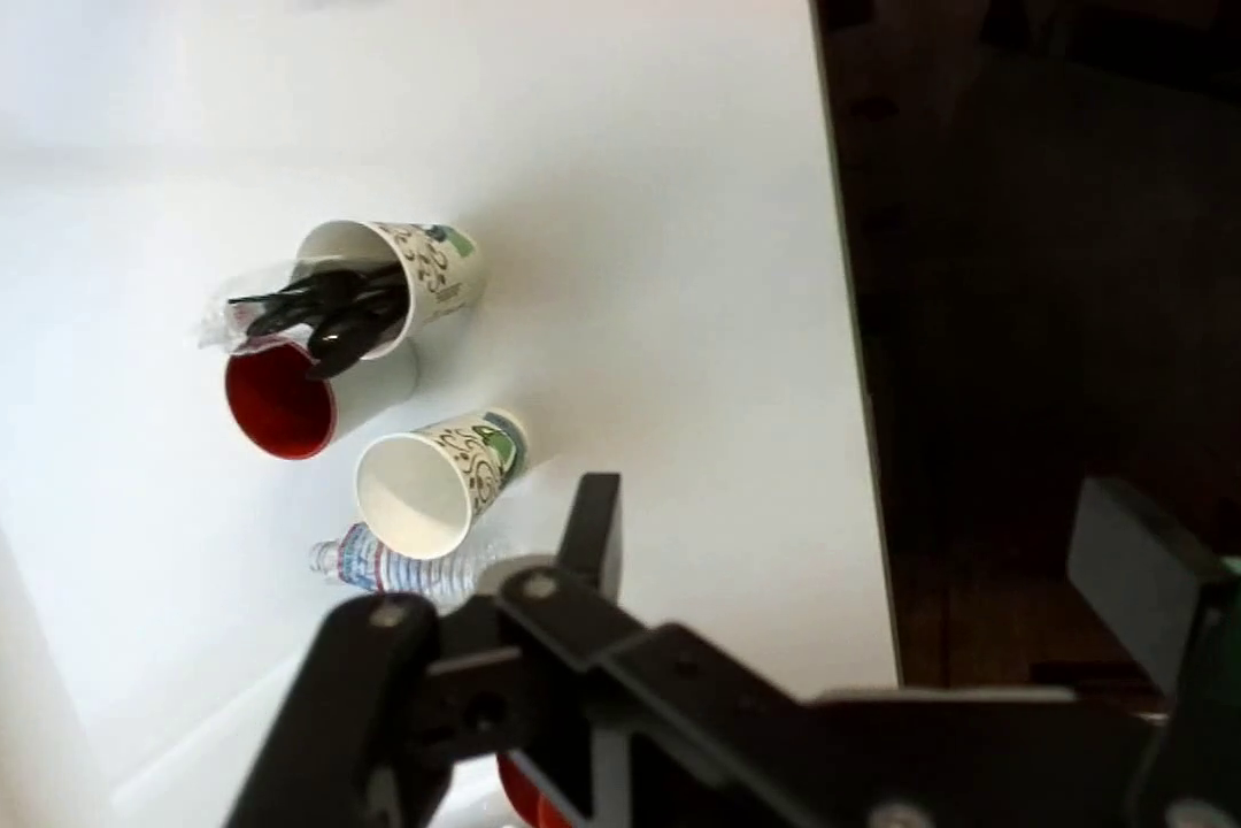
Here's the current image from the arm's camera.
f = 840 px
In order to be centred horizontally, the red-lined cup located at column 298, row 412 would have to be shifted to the right.
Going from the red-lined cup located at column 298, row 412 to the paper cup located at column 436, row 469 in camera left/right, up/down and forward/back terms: 102 millimeters right, 40 millimeters down and 16 millimeters back.
